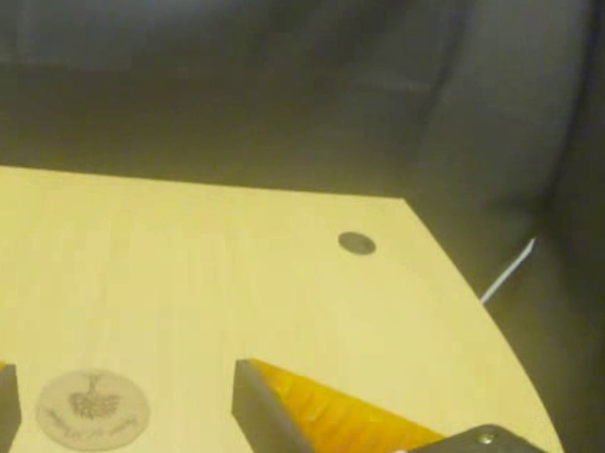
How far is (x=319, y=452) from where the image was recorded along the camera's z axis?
0.102m

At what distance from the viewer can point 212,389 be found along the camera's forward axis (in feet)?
1.154

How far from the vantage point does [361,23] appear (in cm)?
59.2

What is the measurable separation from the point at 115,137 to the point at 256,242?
0.287m

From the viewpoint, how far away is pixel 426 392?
0.409m

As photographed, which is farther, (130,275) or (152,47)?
(152,47)

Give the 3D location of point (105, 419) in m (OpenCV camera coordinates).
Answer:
(-0.128, 0.165, 0.288)

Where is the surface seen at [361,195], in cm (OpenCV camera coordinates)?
(9.8, -5.5, 75.7)

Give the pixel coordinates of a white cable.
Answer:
[508,270]

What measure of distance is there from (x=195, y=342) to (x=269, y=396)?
0.281 meters

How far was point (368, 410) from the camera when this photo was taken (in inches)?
4.85

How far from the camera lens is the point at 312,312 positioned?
1.567 feet

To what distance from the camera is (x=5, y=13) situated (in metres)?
0.496

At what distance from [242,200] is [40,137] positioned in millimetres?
337

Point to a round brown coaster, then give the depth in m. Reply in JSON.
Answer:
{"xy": [93, 410], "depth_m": 0.291}

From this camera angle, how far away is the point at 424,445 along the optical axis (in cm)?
9.4

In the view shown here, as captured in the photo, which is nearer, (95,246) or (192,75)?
(95,246)

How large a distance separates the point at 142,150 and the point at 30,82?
0.213 m

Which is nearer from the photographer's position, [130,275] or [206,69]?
[130,275]
